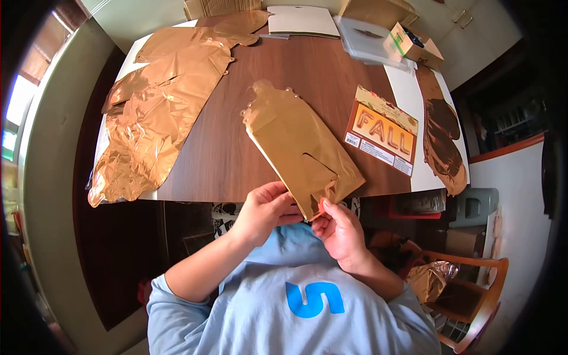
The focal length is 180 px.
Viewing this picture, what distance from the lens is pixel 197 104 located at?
0.347 m

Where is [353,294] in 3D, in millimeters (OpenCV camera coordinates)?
(102, 168, 193)

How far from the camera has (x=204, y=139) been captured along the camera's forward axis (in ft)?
1.099

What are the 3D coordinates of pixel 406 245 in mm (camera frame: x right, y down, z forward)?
(589, 343, 645)

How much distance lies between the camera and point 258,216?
24.9 cm

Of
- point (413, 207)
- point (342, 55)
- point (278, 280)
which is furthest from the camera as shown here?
point (413, 207)

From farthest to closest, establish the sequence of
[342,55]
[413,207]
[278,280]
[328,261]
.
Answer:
[413,207] → [342,55] → [328,261] → [278,280]

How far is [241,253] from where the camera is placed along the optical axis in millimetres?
247

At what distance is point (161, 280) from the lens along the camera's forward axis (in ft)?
0.701

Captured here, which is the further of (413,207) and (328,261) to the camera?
(413,207)

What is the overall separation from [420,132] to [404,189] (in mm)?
170

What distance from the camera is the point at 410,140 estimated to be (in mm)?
355

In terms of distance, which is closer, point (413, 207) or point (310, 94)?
point (310, 94)

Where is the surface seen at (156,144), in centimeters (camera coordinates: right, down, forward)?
(-26.7, -5.9, 32.4)

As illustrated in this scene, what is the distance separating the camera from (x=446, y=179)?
34.8 centimetres

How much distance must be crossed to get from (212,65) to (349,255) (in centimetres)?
49.0

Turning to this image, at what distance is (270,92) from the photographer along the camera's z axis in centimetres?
35.6

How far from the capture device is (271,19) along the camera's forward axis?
0.384m

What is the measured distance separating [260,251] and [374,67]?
1.804ft

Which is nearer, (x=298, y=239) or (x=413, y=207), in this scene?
(x=298, y=239)

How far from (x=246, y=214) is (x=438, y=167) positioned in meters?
0.493

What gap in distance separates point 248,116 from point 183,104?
0.529 ft

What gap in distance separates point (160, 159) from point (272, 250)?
0.312 metres
